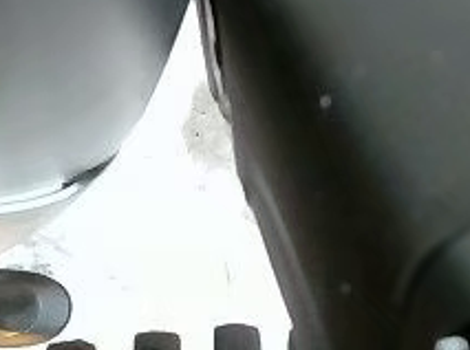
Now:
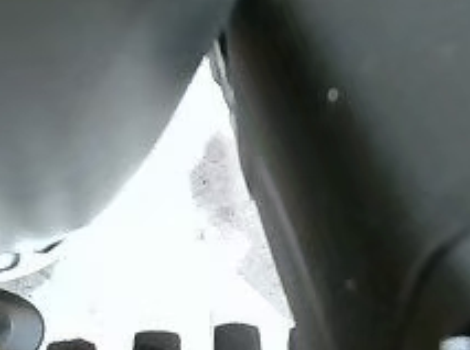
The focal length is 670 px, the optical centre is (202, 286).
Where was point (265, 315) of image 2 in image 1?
hidden
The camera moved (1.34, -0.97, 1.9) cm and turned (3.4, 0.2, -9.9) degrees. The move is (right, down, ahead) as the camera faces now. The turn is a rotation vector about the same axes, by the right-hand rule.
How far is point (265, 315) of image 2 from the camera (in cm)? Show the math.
Same point in image 1: hidden, so can't triangulate
Estimated depth ≈ 60.8 cm
